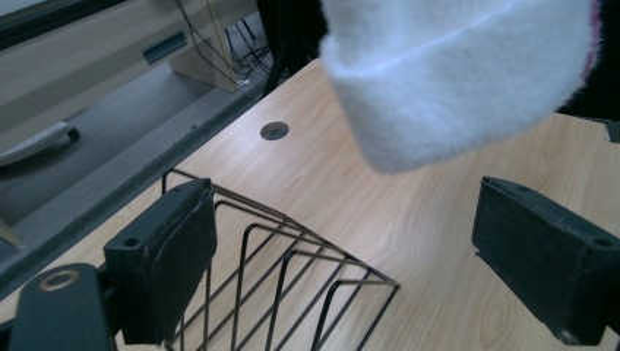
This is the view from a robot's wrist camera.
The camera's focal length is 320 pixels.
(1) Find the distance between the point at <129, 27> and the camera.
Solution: 1.21 m.
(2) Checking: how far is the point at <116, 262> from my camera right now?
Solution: 0.06 m.
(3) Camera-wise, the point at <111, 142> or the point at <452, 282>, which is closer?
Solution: The point at <452, 282>.
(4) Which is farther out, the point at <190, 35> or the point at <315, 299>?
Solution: The point at <190, 35>.
